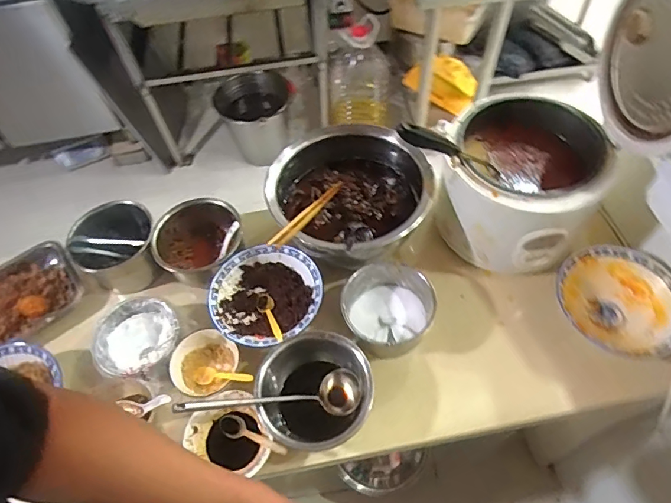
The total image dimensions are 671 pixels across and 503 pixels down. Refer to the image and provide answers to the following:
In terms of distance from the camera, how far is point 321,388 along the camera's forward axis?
28.98 inches

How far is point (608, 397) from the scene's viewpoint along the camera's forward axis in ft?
2.385

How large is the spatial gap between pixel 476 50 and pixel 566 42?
18.54 inches

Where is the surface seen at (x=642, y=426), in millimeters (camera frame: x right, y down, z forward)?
(593, 337, 889)

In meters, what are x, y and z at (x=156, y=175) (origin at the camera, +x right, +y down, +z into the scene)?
(-0.724, -0.310, 1.857)

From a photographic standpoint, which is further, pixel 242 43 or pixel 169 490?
pixel 242 43

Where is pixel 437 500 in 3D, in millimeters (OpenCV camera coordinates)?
(283, 688, 1273)

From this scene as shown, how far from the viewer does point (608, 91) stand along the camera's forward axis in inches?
29.72

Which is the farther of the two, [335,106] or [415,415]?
[335,106]

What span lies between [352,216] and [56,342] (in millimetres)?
566

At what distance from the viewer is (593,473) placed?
3.507 feet

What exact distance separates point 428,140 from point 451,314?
1.022 feet

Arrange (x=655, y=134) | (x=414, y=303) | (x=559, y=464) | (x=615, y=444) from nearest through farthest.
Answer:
(x=655, y=134), (x=414, y=303), (x=615, y=444), (x=559, y=464)

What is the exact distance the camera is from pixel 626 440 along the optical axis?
37.55 inches

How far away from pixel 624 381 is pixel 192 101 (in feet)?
6.041

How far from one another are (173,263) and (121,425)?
49.8 centimetres

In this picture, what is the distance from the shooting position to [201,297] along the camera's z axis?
85.6 centimetres

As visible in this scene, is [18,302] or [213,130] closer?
[18,302]

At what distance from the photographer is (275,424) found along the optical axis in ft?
2.044

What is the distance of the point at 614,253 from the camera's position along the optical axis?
77.6 cm

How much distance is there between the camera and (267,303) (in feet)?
2.689

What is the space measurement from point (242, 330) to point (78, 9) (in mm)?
923

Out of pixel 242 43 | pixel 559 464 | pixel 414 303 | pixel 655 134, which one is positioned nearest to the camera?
pixel 655 134
